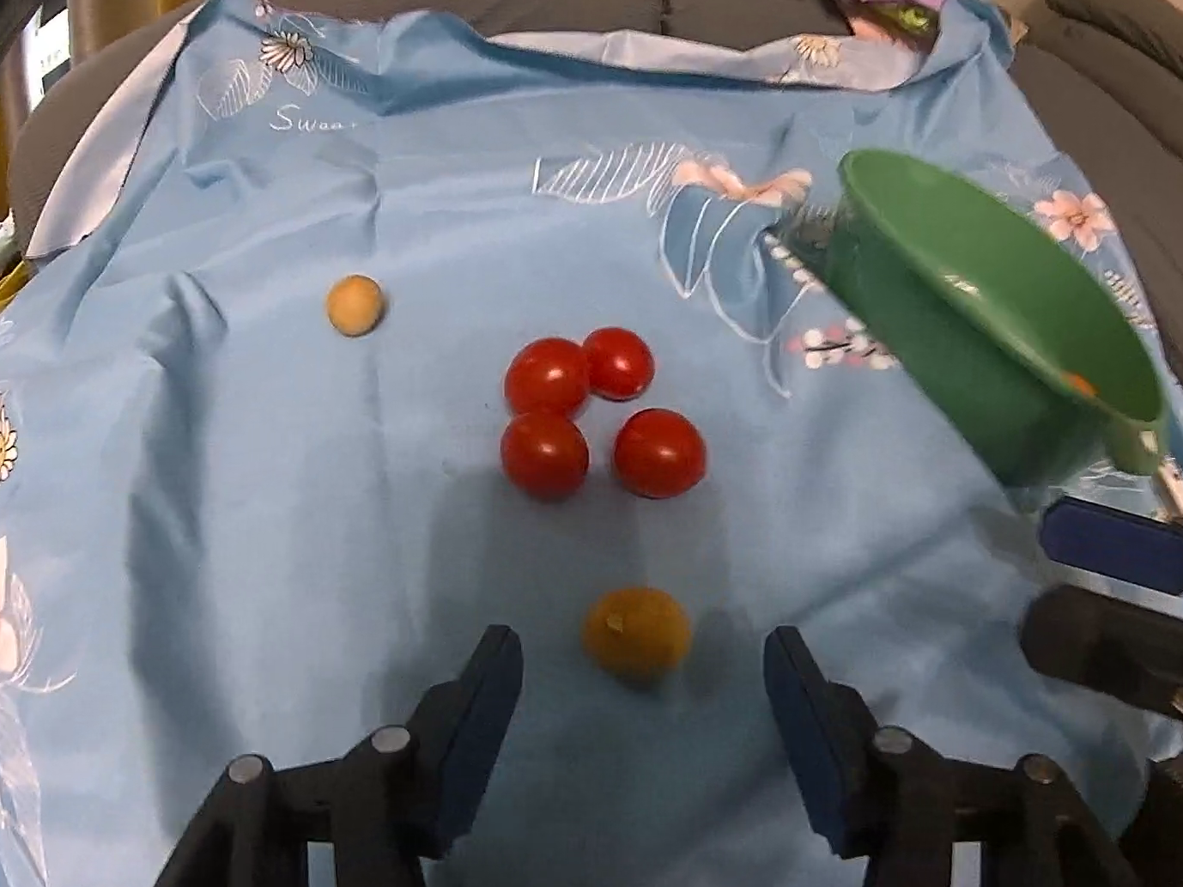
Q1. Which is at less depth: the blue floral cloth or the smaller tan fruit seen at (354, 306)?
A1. The blue floral cloth.

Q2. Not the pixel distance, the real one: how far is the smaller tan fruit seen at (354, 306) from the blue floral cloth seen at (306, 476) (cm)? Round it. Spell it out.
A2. Eight centimetres.

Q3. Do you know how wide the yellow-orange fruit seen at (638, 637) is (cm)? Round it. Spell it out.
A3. Three centimetres.

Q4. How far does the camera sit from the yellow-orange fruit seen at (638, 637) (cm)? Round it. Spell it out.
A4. Thirteen centimetres.

